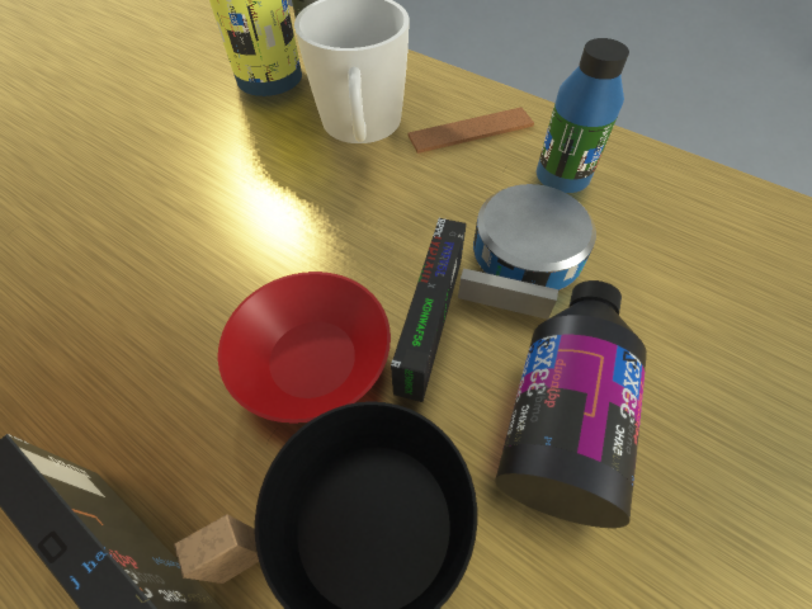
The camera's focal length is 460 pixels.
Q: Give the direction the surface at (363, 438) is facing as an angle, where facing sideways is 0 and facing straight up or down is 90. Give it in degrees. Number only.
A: 17
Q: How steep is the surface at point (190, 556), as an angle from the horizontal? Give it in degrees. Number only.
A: 0
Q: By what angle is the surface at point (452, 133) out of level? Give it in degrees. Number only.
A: 1
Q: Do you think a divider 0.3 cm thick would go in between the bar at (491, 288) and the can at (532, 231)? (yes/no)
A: yes
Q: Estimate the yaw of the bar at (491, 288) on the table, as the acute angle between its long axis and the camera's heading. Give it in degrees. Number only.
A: 72
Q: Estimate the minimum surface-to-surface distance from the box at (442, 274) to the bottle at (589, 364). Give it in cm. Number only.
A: 5.2
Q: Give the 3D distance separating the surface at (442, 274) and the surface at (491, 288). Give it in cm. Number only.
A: 4.3
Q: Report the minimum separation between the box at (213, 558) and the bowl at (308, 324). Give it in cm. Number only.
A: 5.3
